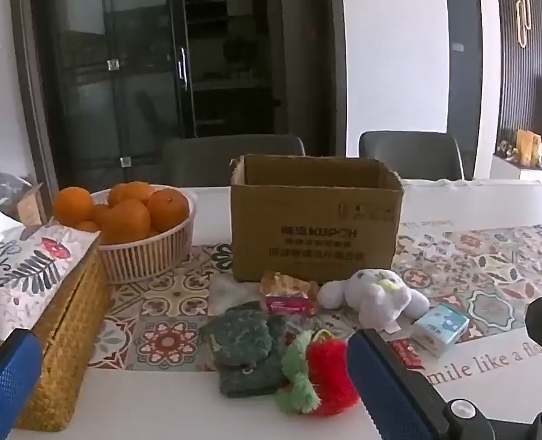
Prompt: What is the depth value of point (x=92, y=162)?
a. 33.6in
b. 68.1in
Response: b. 68.1in

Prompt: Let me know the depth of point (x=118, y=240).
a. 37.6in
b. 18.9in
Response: b. 18.9in

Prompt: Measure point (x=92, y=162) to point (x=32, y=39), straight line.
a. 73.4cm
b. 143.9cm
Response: a. 73.4cm

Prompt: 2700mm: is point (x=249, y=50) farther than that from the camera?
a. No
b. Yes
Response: a. No

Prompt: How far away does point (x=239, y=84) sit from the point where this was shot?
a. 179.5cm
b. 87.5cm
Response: a. 179.5cm

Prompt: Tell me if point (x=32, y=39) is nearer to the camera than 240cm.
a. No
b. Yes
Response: b. Yes

